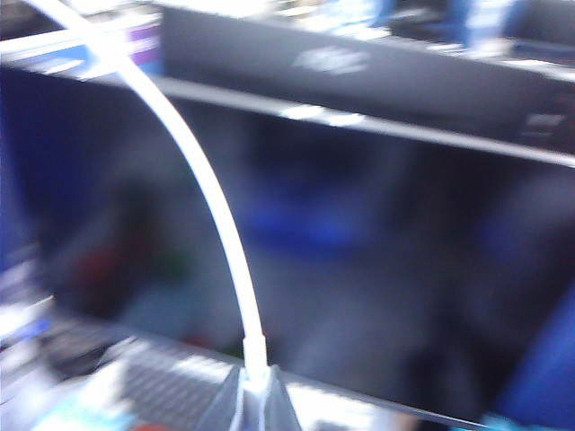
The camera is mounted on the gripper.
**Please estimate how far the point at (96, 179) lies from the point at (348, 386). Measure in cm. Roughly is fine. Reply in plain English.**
About 39 centimeters.

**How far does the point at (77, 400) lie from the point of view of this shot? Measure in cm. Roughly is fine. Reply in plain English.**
Looks like 63 centimeters.

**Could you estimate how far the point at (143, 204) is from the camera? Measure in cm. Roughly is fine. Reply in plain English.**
Around 44 centimeters.

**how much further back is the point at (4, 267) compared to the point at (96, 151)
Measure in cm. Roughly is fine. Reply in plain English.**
Around 35 centimeters, I think.

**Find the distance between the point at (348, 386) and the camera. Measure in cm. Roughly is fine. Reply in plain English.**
Close to 53 centimeters.

